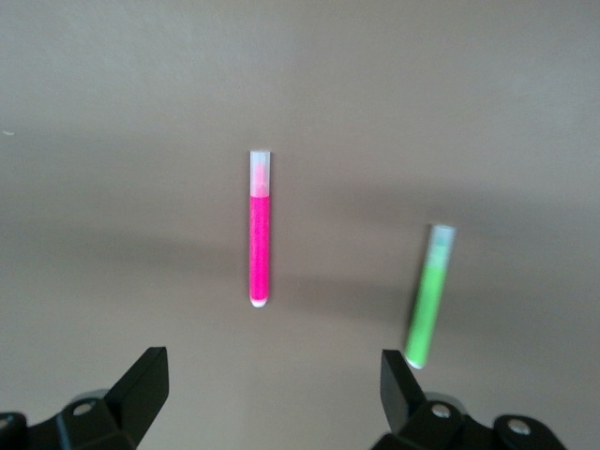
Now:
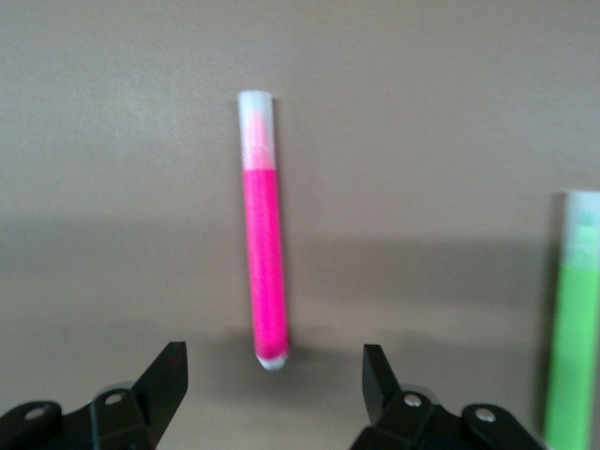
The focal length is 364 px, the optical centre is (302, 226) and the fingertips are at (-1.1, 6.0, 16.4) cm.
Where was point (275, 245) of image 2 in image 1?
[265, 239]
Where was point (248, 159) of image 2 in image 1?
[253, 191]
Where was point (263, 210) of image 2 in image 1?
[260, 220]
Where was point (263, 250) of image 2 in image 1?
[259, 242]
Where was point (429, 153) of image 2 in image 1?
[361, 194]
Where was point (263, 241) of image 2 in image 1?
[259, 237]
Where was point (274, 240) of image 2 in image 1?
[265, 236]
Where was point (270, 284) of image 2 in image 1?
[261, 260]
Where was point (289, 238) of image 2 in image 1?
[274, 235]
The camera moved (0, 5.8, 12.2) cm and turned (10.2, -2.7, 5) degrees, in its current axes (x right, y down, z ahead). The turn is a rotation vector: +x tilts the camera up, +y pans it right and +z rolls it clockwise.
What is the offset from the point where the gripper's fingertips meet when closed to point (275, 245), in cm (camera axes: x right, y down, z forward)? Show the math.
In image 1: (265, 239)
Lens distortion: small
Corrected for the turn = (265, 239) rotated by (-10.2, 2.7, -5) degrees = (286, 307)
Shift in y = 307 - 245 = 62 px
Pixels from centre = 307 - 226 = 81 px
Depth = (focal length × move down - pixels from centre × move ahead) / shift = (364 × 5.8 - 81 × 12.2) / 62 = (2111.2 - 988.2) / 62 = 1123 / 62 = 18.1 cm
Right of the camera = (x - centre x) × depth / focal length = (275 - 302) × 18.1 / 364 = -1.3 cm
Down from the camera = (y - centre y) × depth / focal length = (245 - 226) × 18.1 / 364 = 0.9 cm
Offset = (right, down, depth) - fingertips = (-1.3, 0.9, 18.1) - (-1.1, 6.0, 16.4) = (-0.2, -5.1, 1.7) cm
Would the fingertips close on that exact spot? no
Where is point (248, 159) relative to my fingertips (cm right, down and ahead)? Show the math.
In image 1: (253, 191)
Lens distortion: small
Corrected for the turn = (253, 191) rotated by (-10.2, 2.7, -5) degrees = (270, 260)
Shift in y = 260 - 159 = 101 px
Pixels from centre = 260 - 226 = 34 px
Depth = (focal length × move down - pixels from centre × move ahead) / shift = (364 × 5.8 - 34 × 12.2) / 101 = (2111.2 - 414.8) / 101 = 1696.4 / 101 = 16.8 cm
Right of the camera = (x - centre x) × depth / focal length = (248 - 302) × 16.8 / 364 = -2.5 cm
Down from the camera = (y - centre y) × depth / focal length = (159 - 226) × 16.8 / 364 = -3.1 cm
Offset = (right, down, depth) - fingertips = (-2.5, -3.1, 16.8) - (-1.1, 6.0, 16.4) = (-1.4, -9.1, 0.4) cm
Would the fingertips close on that exact spot? no
